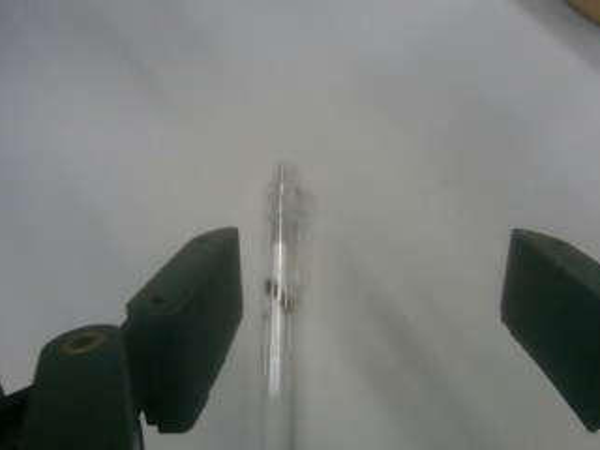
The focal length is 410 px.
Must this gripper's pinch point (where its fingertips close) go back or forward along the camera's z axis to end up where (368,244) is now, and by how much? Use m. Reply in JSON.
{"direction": "forward", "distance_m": 0.062}

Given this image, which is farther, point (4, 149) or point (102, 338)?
point (4, 149)

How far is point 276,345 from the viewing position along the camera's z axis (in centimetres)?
16.4

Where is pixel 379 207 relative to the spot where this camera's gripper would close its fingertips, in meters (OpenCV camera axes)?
(0.017, -0.014, 0.067)

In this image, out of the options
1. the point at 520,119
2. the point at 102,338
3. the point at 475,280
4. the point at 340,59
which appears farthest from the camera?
the point at 340,59

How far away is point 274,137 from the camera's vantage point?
0.195 m

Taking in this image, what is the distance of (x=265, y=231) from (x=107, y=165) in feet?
0.273

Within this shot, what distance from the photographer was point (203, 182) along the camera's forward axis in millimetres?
191

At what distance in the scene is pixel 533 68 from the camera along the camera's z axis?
0.191 metres

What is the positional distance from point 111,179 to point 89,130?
3.0 centimetres

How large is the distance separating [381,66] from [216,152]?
0.301 feet

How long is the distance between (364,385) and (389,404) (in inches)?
0.45

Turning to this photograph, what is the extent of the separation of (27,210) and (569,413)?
24.4 cm

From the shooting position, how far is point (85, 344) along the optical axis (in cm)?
6.7

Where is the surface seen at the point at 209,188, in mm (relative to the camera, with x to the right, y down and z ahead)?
(-41, -17, 190)

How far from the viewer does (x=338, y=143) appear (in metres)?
0.190

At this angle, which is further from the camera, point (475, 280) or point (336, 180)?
point (336, 180)

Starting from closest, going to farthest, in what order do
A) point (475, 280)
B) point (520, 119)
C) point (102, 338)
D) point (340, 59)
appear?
point (102, 338) → point (475, 280) → point (520, 119) → point (340, 59)

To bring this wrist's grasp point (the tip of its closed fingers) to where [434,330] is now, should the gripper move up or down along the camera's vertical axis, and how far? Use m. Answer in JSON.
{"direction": "down", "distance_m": 0.036}

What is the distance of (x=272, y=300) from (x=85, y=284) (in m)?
0.082

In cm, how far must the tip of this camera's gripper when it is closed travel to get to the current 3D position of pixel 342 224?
6.7

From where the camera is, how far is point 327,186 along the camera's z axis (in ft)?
0.603

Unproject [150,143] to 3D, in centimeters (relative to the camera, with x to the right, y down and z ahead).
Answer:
(-7.1, -3.9, 20.1)

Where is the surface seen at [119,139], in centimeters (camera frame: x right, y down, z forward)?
(-8.6, -4.1, 20.4)

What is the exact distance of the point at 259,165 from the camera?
7.51 inches

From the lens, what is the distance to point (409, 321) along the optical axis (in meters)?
0.161

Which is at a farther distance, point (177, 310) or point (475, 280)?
point (475, 280)
